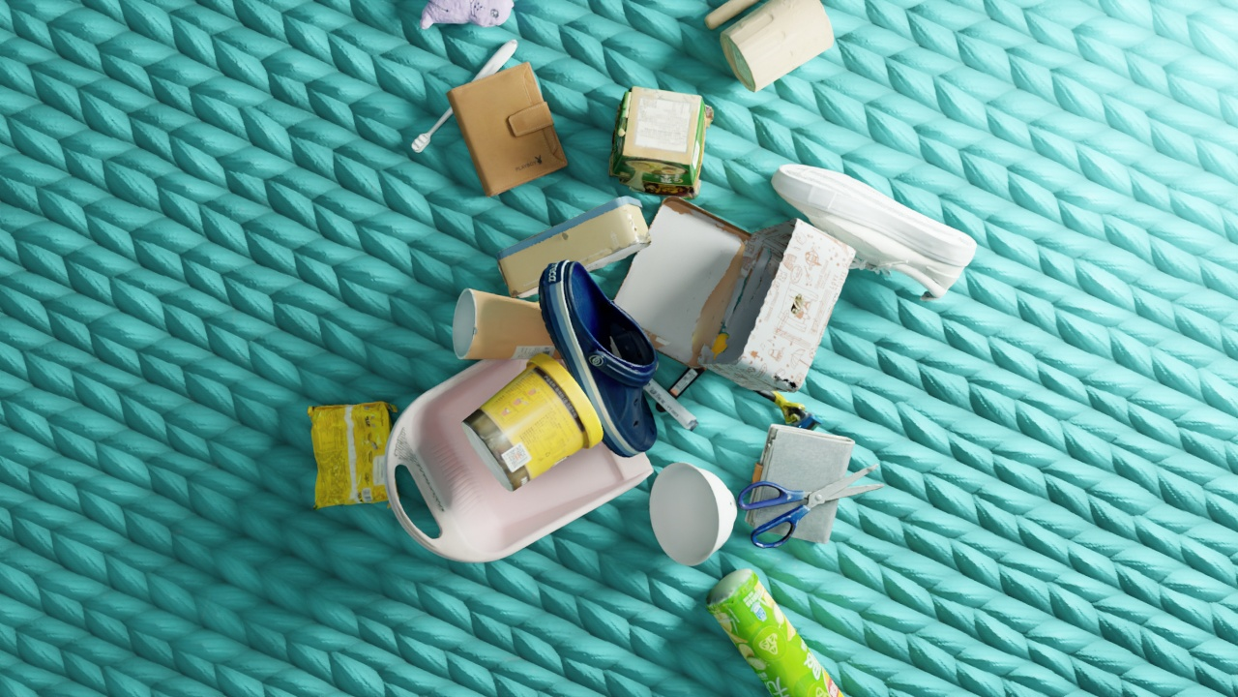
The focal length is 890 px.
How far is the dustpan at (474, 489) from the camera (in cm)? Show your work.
Edge pixels: (451, 559), (642, 453)
Physical size parallel to the image plane ~ 24.7 cm
Apparent size = sqrt((642 - 451)**2 + (559 - 453)**2) = 218 px
Distance = focal length * physical size / apparent size = 890 * 24.7 / 218 = 100.8 cm
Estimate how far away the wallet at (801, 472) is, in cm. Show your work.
Edge pixels: (822, 432), (795, 539)
Physical size parallel to the image plane ~ 13.1 cm
Apparent size = sqrt((822 - 795)**2 + (539 - 432)**2) = 110 px
Distance = focal length * physical size / apparent size = 890 * 13.1 / 110 = 106.0 cm
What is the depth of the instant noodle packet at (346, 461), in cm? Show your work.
Edge pixels: (350, 404), (350, 505)
Physical size parallel to the image plane ~ 11.9 cm
Apparent size = 505 - 404 = 101 px
Distance = focal length * physical size / apparent size = 890 * 11.9 / 101 = 104.9 cm
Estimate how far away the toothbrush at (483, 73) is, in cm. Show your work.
Edge pixels: (516, 40), (413, 151)
Physical size parallel to the image plane ~ 18.2 cm
Apparent size = sqrt((516 - 413)**2 + (151 - 40)**2) = 151 px
Distance = focal length * physical size / apparent size = 890 * 18.2 / 151 = 107.3 cm
